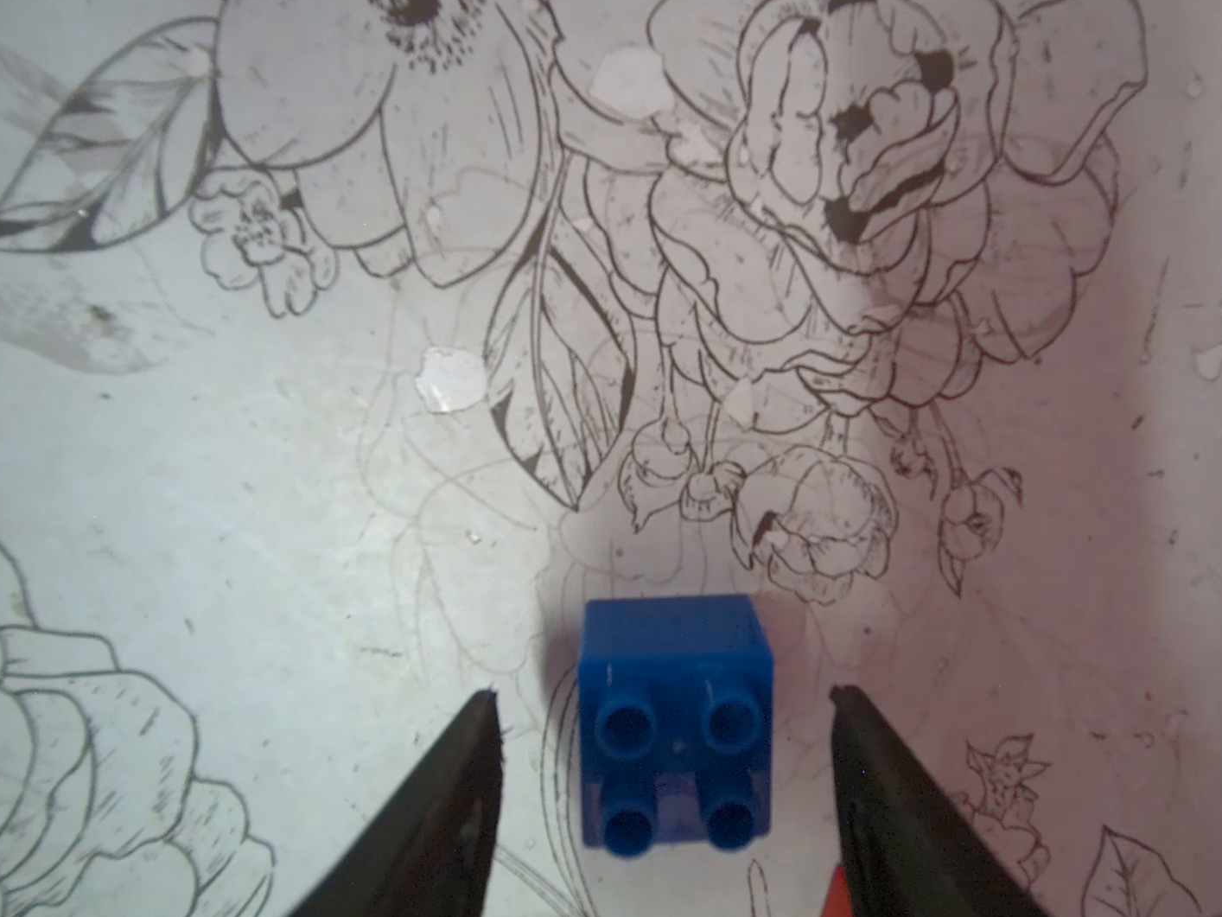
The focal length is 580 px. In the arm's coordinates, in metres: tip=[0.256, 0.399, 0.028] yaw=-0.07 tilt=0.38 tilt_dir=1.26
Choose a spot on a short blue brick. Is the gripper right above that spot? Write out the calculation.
Short blue brick: at (672, 658)
Going straight down, the gripper lands at: (672, 724)
Gap right in the image ≈ -0.001 m
Gap up in the image ≈ 0.012 m
Image right, in the arm's axes = (cos(yaw), sin(yaw)) = (cos(-0.07), sin(-0.07)) = (0.998, -0.070)
Image up, in the arm's axes = (-sin(yaw), cos(yaw)) = (0.070, 0.998)
Move = gap right × image right + gap up × image up = -0.001 × (0.998, -0.070) + 0.012 × (0.070, 0.998) = (0.000, 0.012) m
Target = tip + move = (0.256, 0.399) + (0.000, 0.012) = (0.256, 0.411) m
Length of the move = √(0.000² + 0.012²) = 0.012 m
Lined up (within 0.02 m)? 0.012 < 0.02, so yes
